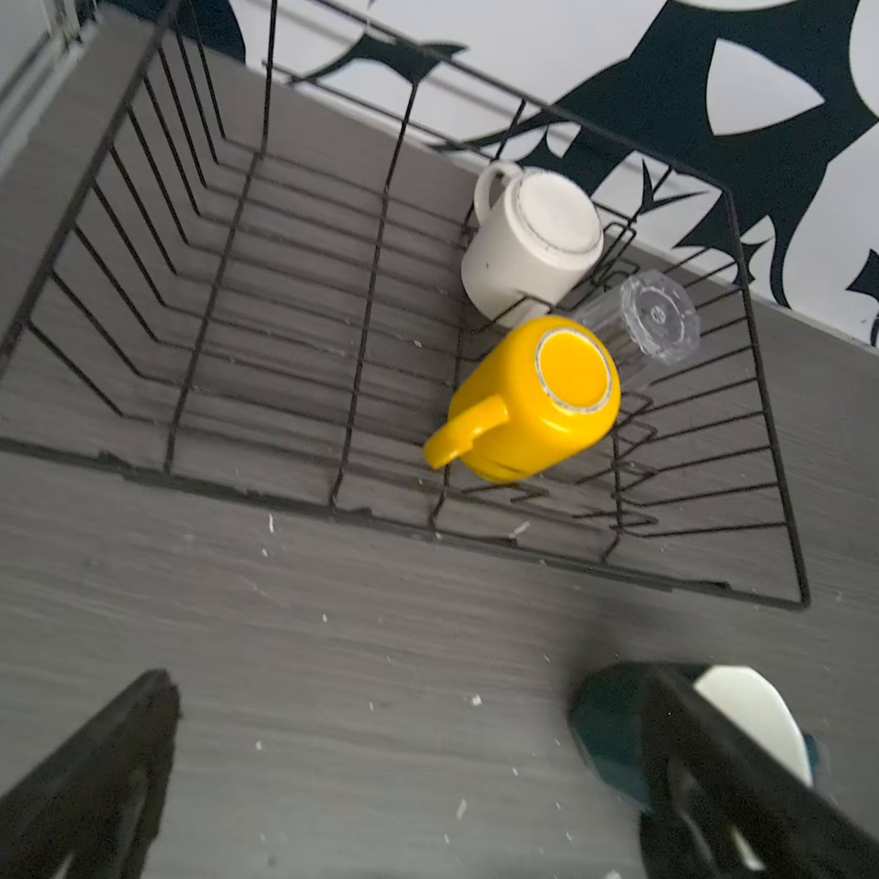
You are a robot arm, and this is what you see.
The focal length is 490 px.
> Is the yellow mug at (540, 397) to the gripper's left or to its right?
Easy: right.
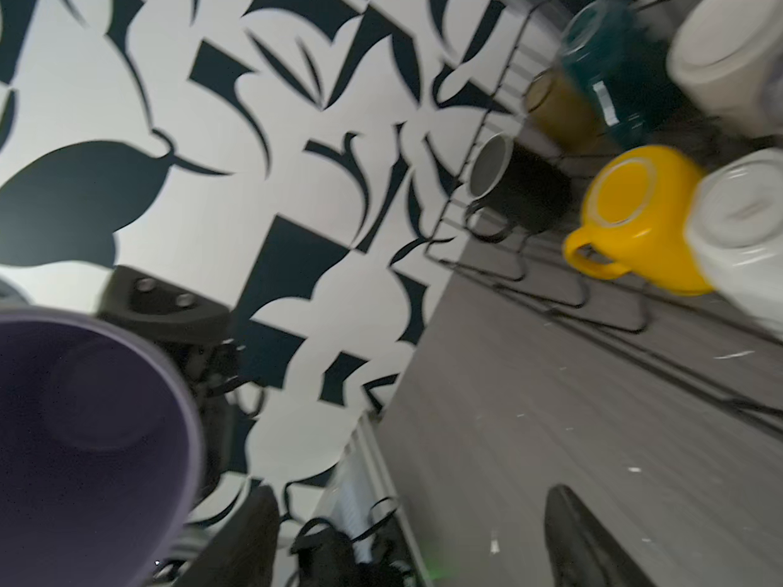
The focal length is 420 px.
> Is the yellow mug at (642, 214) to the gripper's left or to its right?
Easy: right.
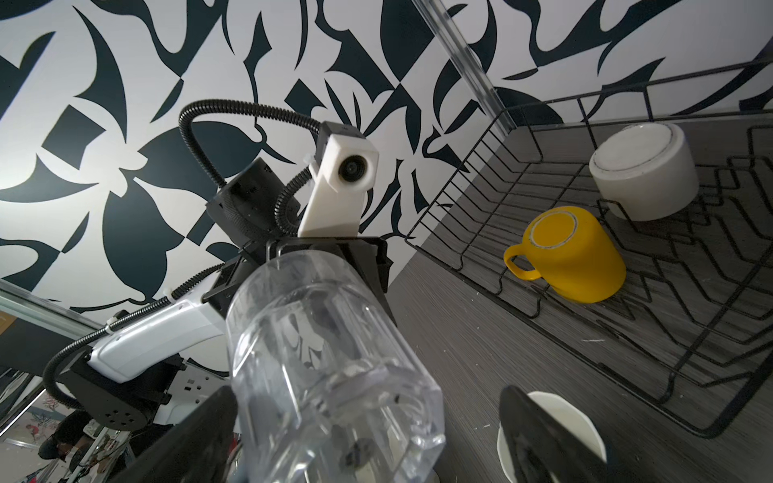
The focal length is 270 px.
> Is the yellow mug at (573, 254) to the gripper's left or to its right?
Easy: right.
